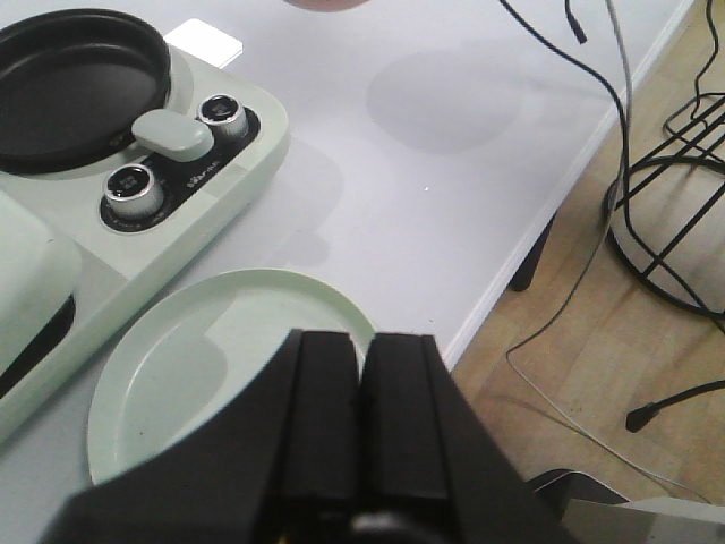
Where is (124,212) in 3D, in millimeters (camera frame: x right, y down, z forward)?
(-154, -22, 358)

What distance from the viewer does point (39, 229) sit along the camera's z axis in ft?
0.951

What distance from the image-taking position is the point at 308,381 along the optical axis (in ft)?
0.300

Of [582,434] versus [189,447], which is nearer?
[189,447]

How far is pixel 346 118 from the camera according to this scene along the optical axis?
0.505 m

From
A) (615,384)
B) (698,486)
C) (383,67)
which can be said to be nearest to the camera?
(383,67)

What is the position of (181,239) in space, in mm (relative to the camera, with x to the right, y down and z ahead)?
(-119, -5, 365)

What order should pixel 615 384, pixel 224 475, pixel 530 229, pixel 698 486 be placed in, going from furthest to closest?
pixel 615 384, pixel 698 486, pixel 530 229, pixel 224 475

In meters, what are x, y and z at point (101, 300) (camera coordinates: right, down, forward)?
(-0.158, 0.033, 0.336)

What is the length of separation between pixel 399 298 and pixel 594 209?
119.8 centimetres

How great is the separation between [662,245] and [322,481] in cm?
150.1

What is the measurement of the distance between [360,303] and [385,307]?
0.018 metres

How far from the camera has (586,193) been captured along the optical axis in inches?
58.17

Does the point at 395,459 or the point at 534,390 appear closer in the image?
the point at 395,459

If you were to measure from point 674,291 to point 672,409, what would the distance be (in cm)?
29.1

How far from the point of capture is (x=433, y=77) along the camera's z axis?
0.535m

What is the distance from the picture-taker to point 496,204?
17.72 inches

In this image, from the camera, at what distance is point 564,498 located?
2.951 feet

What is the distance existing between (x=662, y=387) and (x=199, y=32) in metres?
1.121

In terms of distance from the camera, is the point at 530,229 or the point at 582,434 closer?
the point at 530,229

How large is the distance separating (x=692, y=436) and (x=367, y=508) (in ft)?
4.222

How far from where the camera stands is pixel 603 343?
1.233m

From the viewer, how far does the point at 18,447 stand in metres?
0.345
